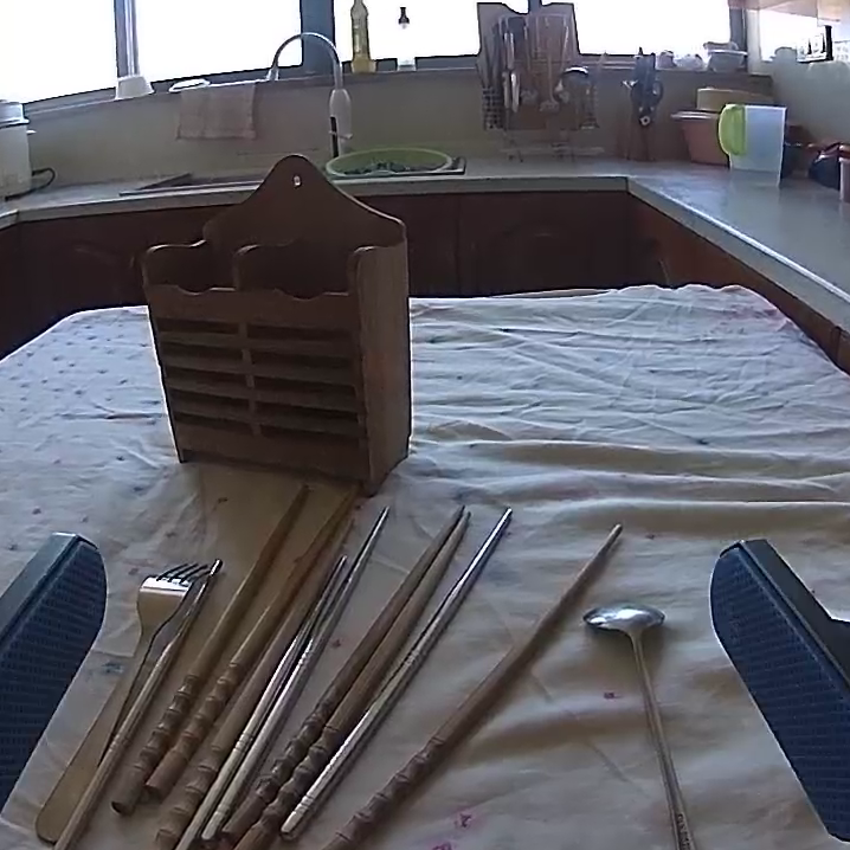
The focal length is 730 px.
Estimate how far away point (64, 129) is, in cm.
210.6
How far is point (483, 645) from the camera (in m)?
0.282
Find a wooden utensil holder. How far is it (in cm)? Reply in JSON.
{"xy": [281, 335], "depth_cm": 39.9}
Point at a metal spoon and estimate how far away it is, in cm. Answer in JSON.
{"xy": [662, 748], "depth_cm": 21.3}
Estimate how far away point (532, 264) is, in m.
1.527
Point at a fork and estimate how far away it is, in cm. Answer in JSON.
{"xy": [141, 658], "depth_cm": 27.5}
